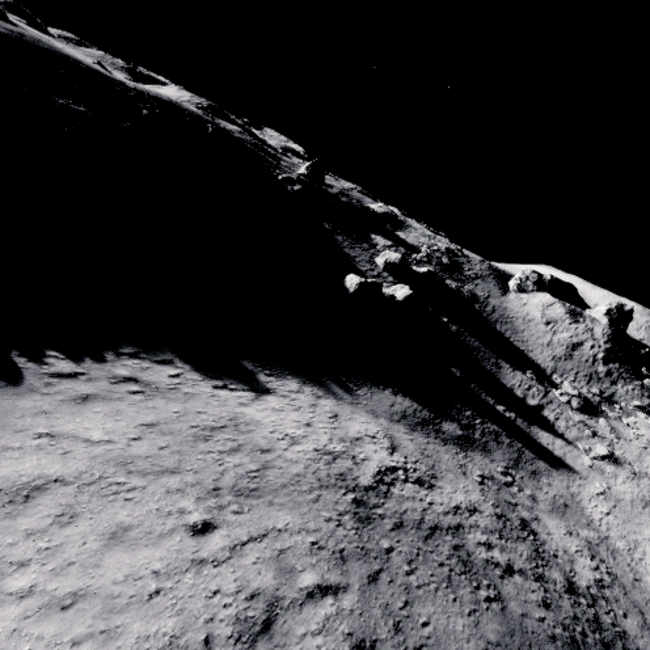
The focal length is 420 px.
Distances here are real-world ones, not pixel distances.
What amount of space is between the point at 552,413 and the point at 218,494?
30961mm

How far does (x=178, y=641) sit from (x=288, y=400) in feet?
38.0

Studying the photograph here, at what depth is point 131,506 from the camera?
1030cm

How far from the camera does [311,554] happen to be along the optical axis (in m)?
11.7

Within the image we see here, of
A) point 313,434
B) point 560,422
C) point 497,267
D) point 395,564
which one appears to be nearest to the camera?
point 395,564

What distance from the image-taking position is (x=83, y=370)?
14.1 meters

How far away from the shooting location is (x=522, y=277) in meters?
49.5

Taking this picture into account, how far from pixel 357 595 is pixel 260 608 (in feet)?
9.62

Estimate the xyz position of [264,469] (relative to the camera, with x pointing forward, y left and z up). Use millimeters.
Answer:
(14015, 2064, -4874)

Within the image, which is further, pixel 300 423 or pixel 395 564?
pixel 300 423

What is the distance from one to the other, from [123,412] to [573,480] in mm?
28914

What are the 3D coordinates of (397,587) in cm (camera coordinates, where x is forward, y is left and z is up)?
(1224, -207, -760)

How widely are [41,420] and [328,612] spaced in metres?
9.18

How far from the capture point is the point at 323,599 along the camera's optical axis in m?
10.6

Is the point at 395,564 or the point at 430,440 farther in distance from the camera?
the point at 430,440

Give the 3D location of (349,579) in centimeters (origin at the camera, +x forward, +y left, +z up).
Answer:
(1154, -64, -698)

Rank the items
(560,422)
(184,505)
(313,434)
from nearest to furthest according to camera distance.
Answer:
(184,505) → (313,434) → (560,422)

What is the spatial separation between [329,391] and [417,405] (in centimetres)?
756

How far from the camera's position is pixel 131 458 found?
38.4ft

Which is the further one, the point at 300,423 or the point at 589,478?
the point at 589,478

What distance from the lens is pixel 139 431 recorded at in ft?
41.9

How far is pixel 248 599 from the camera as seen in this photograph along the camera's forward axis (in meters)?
9.62

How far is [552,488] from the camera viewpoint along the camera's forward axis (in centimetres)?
2684
